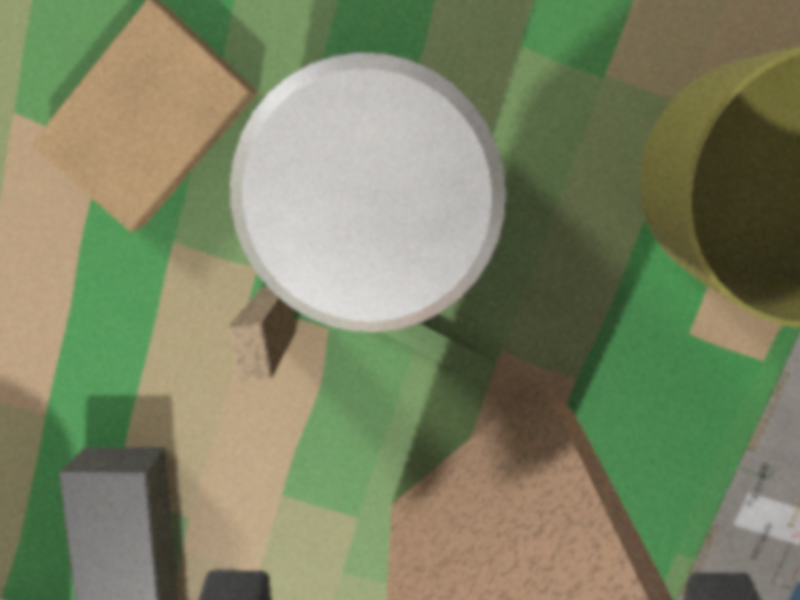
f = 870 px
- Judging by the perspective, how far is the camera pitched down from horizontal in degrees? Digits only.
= 78
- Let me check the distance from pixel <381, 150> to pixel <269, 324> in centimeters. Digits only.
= 9.3
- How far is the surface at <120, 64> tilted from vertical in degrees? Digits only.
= 90
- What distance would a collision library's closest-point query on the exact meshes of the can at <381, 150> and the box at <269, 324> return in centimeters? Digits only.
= 2.1
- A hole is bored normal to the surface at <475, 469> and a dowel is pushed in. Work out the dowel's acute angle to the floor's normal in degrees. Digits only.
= 90
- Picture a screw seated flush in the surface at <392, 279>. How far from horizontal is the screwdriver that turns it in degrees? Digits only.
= 90
